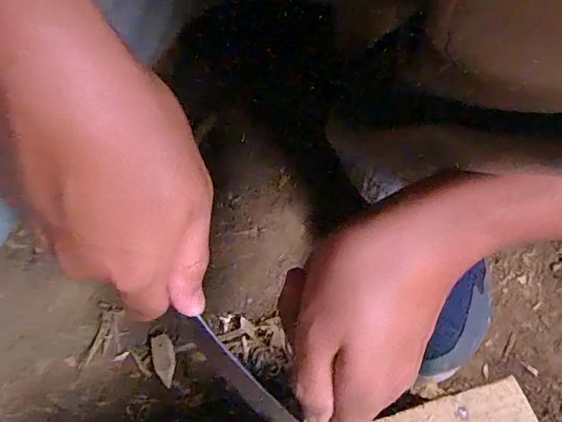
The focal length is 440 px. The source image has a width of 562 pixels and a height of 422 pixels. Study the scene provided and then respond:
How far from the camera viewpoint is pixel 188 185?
0.18m

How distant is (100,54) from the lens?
0.497 feet

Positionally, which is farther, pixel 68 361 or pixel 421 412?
pixel 68 361

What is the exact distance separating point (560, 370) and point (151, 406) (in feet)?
1.06

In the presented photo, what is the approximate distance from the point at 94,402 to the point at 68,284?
0.10 m

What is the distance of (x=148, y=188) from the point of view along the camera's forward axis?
0.551ft

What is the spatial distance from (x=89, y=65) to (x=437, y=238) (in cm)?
14.5

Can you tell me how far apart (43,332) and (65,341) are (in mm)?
22

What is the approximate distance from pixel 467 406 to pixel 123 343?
10.68 inches

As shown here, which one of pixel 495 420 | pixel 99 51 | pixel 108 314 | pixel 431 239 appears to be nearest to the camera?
pixel 99 51

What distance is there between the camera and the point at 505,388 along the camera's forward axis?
0.25m

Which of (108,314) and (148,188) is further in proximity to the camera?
(108,314)

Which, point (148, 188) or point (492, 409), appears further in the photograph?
point (492, 409)

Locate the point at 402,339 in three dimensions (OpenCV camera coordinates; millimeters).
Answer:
(52, 55, 192)

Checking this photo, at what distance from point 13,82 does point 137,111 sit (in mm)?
39

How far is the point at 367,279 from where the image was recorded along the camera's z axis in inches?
7.28

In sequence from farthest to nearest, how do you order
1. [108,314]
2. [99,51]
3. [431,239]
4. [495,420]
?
[108,314]
[495,420]
[431,239]
[99,51]

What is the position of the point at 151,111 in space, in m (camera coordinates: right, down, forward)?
(-0.048, -0.037, 0.165)

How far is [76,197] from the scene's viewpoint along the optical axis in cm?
16.3

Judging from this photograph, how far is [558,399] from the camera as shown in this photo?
0.34 m

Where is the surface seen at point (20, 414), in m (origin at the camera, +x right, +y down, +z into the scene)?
(-0.211, 0.165, 0.360)

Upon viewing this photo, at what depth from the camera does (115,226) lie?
0.17 metres

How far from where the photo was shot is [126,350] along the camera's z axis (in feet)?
1.23
